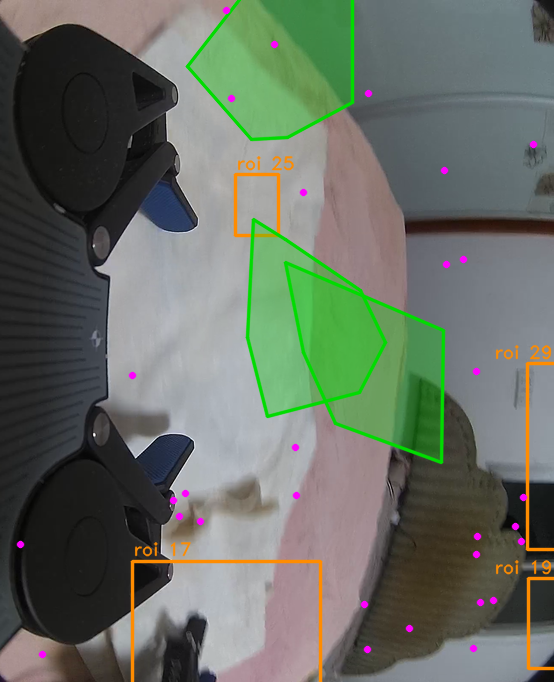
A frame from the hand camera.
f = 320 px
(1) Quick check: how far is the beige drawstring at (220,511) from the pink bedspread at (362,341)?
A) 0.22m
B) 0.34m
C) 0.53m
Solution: B
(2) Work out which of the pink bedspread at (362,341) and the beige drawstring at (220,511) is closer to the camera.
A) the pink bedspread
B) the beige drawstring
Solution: B
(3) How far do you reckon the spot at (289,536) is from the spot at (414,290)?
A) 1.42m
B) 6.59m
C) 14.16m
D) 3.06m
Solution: A
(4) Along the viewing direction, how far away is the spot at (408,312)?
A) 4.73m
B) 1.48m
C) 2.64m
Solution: B
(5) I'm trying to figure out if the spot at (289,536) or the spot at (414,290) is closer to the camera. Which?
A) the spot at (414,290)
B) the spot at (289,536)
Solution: B
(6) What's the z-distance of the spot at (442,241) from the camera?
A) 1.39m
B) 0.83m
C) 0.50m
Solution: A
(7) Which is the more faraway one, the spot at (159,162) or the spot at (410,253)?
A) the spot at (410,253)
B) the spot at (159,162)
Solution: A
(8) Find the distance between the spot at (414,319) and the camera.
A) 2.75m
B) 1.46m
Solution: B
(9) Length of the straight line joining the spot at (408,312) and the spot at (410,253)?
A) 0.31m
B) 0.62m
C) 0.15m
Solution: A
